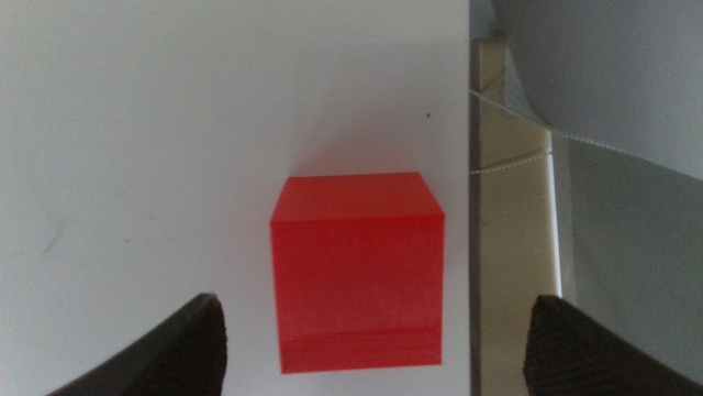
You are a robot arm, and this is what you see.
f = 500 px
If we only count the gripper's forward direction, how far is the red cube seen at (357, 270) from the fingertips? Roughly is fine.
0.03 metres.
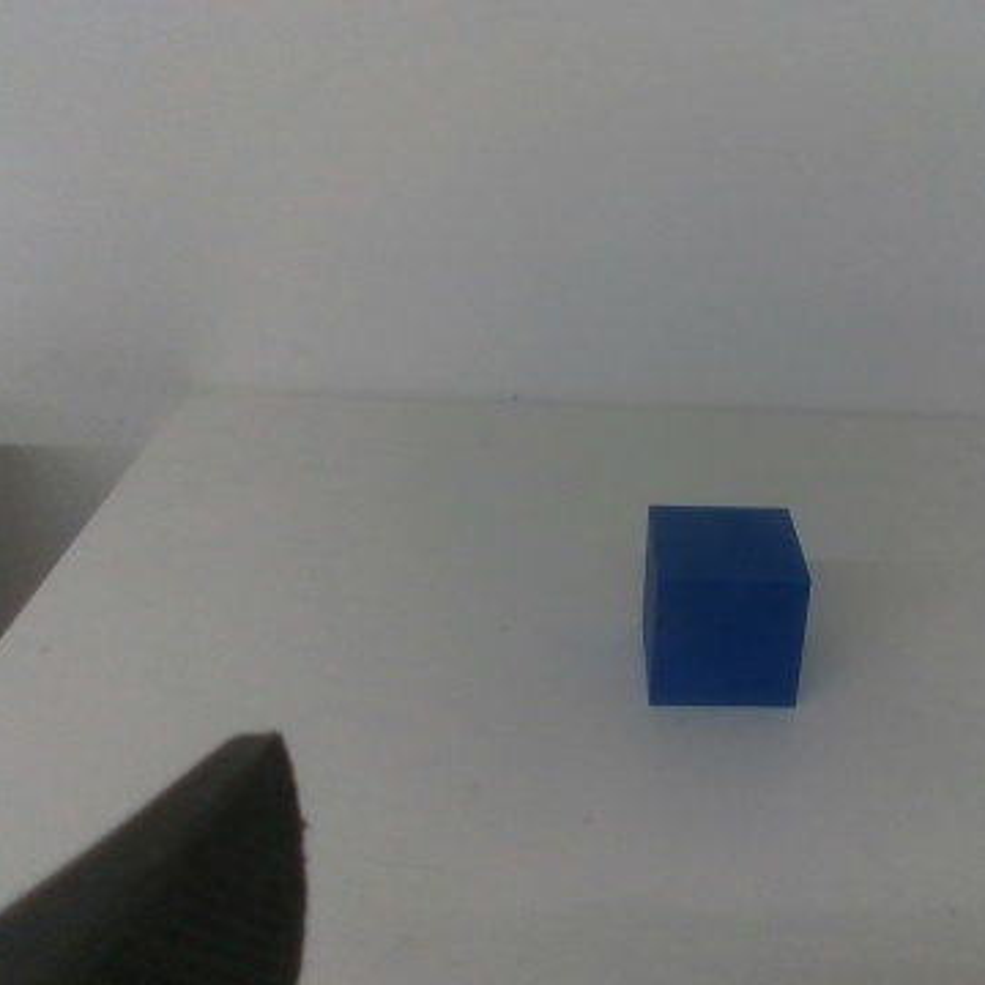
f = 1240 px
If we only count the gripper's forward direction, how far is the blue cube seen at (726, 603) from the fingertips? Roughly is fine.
0.25 metres.
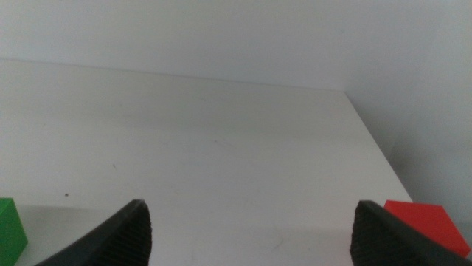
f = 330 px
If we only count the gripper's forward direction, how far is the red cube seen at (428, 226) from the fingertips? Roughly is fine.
0.13 metres.
